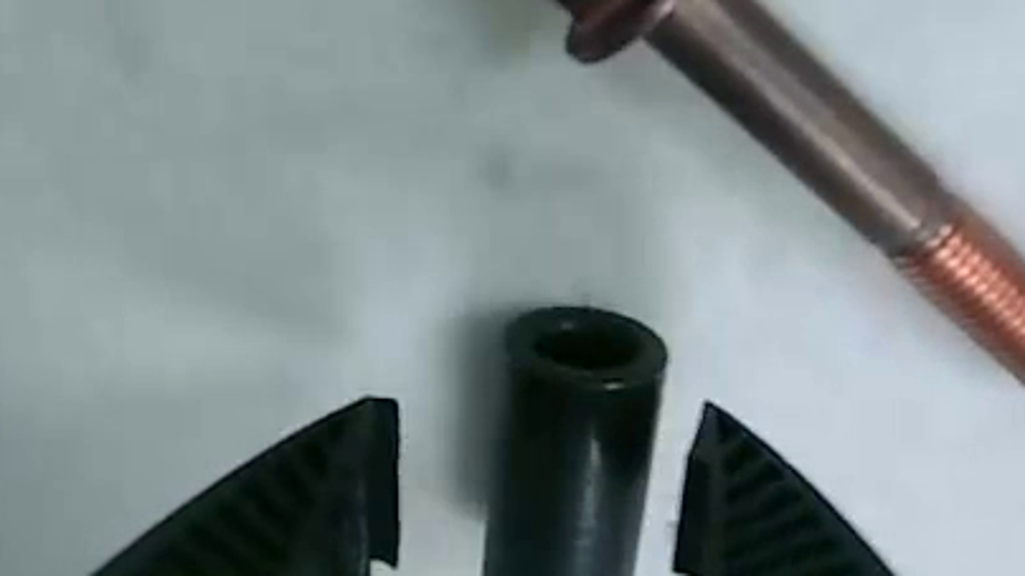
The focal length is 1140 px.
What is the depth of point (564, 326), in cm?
12.6
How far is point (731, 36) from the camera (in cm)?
10.5
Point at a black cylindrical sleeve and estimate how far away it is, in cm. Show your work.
Pixel: (569, 468)
Edge pixels: (493, 467), (647, 481)
Apparent size = sqrt((647 - 493)**2 + (481 - 467)**2) = 155 px
Physical size ~ 1.7 cm
Depth = focal length * physical size / apparent size = 1140 * 1.7 / 155 = 12.5 cm
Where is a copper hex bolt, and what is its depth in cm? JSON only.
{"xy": [808, 150], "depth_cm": 11.1}
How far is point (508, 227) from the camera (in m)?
0.124
